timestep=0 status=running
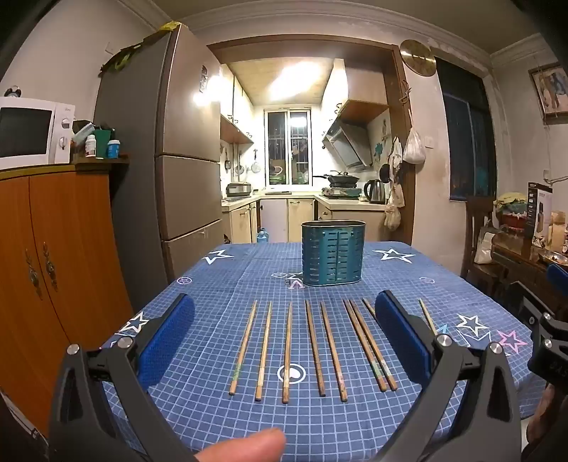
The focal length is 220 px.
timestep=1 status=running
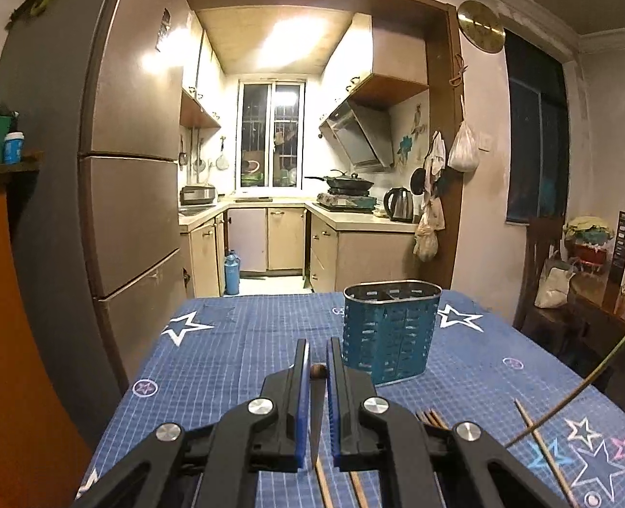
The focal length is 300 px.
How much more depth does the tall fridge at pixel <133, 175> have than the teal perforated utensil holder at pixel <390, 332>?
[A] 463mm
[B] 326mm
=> B
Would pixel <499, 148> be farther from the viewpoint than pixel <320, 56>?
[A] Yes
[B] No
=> B
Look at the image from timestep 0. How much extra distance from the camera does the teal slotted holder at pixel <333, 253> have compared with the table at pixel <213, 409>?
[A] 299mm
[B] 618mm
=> A
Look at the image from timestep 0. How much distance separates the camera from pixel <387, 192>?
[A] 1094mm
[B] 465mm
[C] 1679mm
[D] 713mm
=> C
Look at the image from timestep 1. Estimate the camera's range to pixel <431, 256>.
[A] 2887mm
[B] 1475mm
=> B
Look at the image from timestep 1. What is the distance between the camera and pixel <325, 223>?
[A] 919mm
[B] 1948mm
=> B
